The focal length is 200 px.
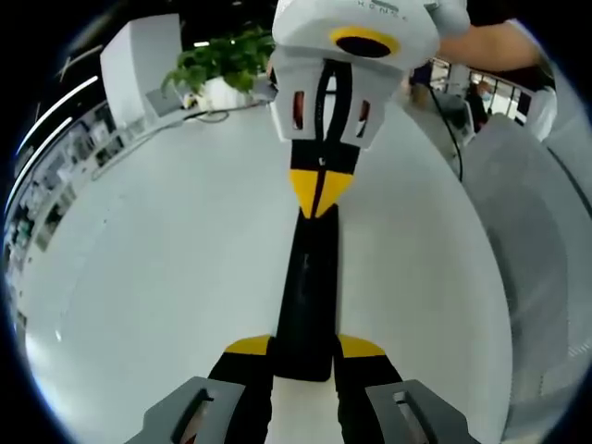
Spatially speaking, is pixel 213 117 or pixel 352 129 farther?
pixel 213 117

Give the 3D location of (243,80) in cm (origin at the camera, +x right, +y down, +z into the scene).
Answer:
(-18.5, -46.8, 41.5)

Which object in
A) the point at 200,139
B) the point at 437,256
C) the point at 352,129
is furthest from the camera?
the point at 200,139

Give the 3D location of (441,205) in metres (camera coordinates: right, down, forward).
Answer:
(0.173, -0.043, 0.208)

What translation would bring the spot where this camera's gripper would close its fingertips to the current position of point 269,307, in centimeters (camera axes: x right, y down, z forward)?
(-2.6, 0.2, 1.9)

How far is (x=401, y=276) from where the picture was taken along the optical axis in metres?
0.155

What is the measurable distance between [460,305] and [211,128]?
59.2 cm

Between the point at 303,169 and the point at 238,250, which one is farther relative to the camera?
the point at 238,250

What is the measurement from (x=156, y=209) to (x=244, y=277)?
190 mm

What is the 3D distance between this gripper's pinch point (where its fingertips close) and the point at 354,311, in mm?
42

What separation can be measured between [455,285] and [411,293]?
0.054m

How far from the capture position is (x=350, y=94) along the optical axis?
0.101 m

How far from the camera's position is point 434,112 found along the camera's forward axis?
2.318 meters

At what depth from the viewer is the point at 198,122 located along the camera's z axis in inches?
18.57

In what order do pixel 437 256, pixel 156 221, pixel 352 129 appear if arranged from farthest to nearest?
1. pixel 156 221
2. pixel 437 256
3. pixel 352 129

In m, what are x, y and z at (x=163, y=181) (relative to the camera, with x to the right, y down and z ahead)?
(-0.249, -0.100, 0.266)

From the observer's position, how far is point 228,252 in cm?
17.6

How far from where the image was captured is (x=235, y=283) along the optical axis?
0.513ft

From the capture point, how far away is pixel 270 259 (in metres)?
0.170

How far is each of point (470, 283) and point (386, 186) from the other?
0.154 m

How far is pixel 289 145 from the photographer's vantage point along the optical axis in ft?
0.986

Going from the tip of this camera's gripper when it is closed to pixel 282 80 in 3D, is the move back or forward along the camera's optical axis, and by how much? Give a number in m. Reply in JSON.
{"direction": "back", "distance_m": 0.032}

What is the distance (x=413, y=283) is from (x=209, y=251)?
19.1cm

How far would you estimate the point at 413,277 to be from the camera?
0.154 meters

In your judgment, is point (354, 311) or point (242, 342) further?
point (354, 311)

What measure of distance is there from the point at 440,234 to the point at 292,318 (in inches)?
6.94

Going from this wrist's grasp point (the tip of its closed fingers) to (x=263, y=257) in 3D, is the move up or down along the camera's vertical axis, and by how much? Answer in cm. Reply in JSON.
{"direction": "up", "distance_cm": 3.4}
